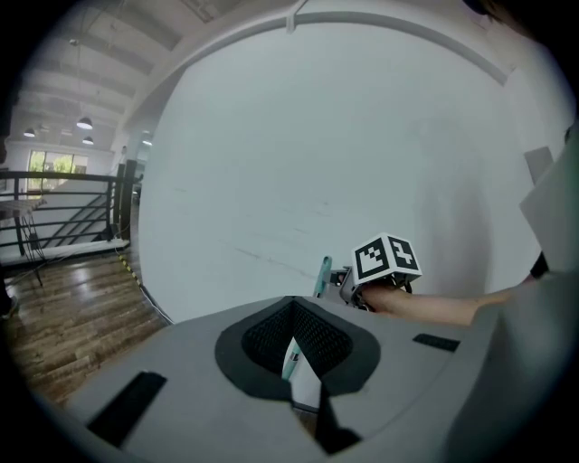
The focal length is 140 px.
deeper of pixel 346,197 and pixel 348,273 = pixel 346,197
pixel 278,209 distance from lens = 15.4 inches
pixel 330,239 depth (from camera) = 13.9 inches
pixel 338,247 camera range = 13.7 inches
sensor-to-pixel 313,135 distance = 13.5 inches
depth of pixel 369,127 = 11.6 inches
